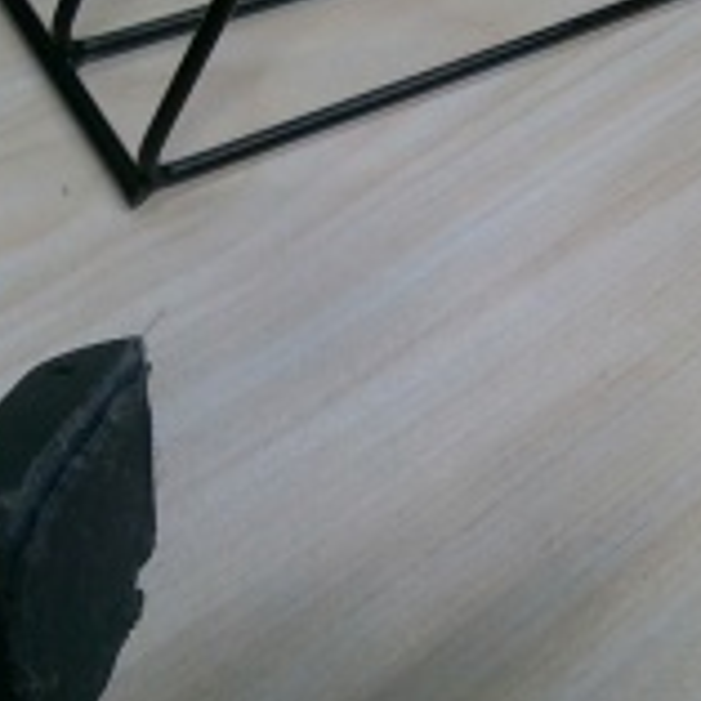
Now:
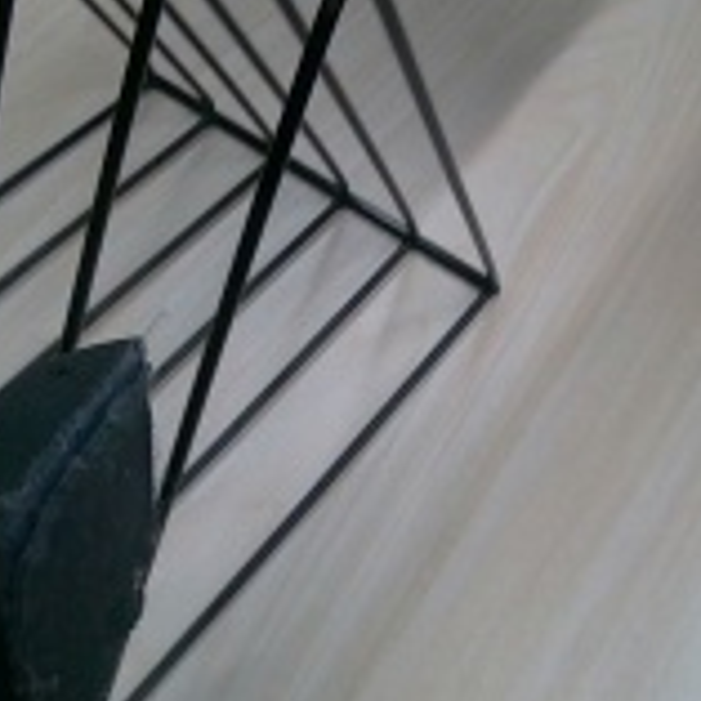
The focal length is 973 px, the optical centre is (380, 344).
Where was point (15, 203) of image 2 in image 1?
out of view
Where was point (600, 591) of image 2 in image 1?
out of view
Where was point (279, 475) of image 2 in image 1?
[506, 6]
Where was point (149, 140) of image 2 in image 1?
out of view
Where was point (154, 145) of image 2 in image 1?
out of view
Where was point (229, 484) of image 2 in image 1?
out of view
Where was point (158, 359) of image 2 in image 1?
out of view
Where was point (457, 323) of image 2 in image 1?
out of view
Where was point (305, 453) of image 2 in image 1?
out of view
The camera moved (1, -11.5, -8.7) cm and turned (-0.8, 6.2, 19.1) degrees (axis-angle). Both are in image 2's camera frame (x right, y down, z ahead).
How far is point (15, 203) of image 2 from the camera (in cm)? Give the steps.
In image 1: out of view, so can't triangulate
Estimated depth: about 34.2 cm
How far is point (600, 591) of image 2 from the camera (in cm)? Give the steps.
In image 1: out of view, so can't triangulate
Estimated depth: about 28.0 cm
